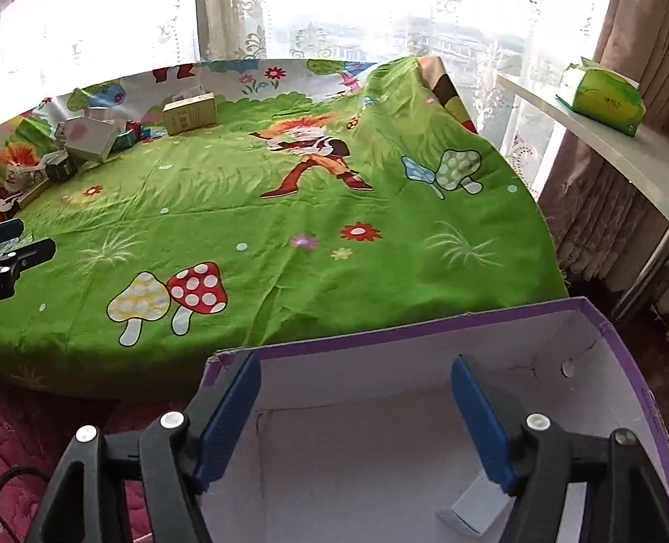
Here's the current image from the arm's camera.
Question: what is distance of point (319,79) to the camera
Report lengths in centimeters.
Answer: roughly 59.4 cm

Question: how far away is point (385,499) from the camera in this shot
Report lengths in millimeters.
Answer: roughly 220 mm

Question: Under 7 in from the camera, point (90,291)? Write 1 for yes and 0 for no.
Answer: 0

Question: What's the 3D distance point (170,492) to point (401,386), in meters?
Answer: roughly 0.250 m

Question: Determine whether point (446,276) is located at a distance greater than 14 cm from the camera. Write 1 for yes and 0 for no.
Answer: 1

